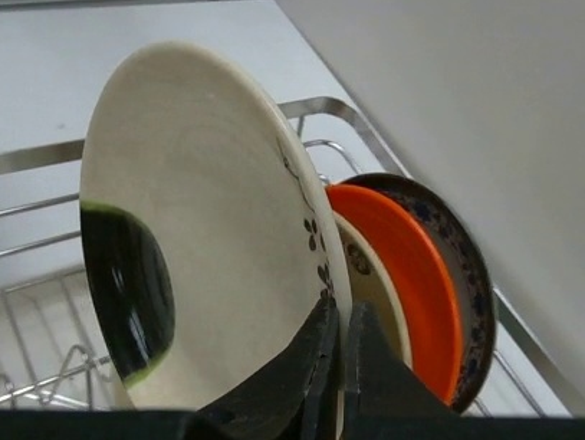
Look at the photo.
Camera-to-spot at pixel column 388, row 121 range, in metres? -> about 0.563 meters
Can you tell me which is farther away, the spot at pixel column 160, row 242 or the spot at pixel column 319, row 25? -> the spot at pixel column 319, row 25
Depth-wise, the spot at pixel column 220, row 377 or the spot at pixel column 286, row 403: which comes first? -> the spot at pixel column 286, row 403
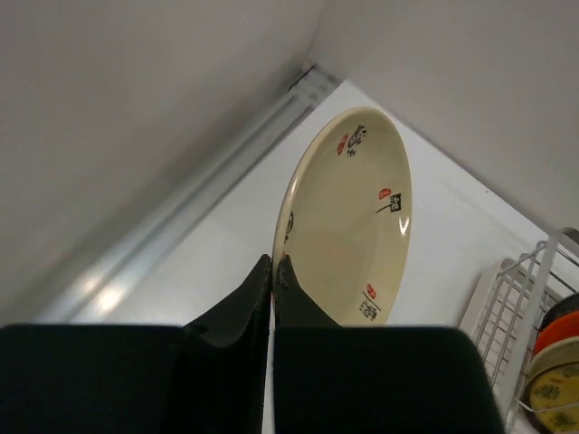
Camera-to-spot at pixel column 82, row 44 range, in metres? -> about 0.212 meters
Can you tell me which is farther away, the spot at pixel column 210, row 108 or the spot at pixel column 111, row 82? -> the spot at pixel column 210, row 108
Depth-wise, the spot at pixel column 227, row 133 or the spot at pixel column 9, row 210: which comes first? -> the spot at pixel column 9, row 210
